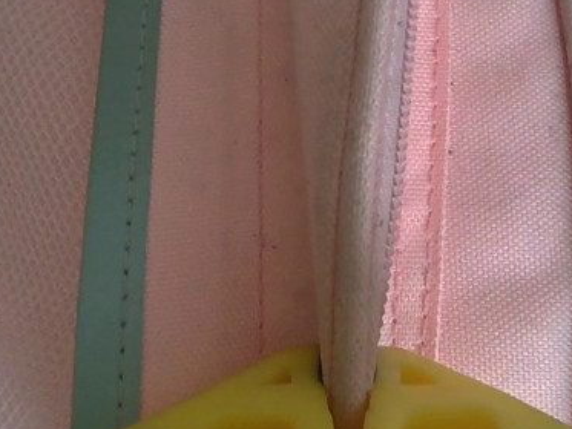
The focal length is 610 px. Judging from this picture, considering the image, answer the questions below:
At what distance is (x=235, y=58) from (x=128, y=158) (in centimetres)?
2.4

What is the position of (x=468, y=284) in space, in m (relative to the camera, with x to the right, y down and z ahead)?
(0.031, 0.012, 0.103)

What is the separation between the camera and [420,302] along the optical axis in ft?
0.334

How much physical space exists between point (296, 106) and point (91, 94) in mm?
33

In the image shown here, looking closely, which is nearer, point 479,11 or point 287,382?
point 287,382

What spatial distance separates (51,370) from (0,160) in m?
0.033

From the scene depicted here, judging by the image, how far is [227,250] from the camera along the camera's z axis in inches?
3.86

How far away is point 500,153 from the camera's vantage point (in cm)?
10.7

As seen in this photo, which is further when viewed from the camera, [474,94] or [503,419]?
[474,94]

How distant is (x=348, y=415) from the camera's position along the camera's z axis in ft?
0.240

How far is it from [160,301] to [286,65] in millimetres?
42

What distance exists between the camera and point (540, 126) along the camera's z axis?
107 mm

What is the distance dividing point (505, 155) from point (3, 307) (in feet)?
0.286

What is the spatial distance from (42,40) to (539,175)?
8.8cm

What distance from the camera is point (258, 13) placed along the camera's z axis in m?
0.099

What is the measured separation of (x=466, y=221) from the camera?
0.345 feet

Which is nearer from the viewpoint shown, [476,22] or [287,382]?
[287,382]

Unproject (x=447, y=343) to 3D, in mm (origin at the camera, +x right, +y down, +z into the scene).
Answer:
(27, 21, 101)

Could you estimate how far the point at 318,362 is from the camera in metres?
0.086

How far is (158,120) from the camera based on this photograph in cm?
9.8

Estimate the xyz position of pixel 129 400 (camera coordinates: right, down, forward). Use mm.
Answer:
(-23, 28, 95)
